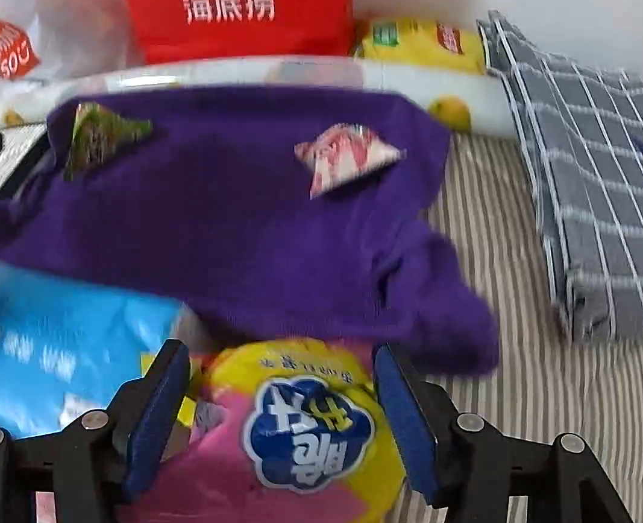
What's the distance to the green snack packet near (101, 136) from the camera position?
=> 0.258 meters
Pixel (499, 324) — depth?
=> 0.206 meters
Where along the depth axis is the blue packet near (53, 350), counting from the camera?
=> 0.129 meters
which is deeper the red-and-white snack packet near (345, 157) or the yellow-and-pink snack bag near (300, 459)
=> The red-and-white snack packet
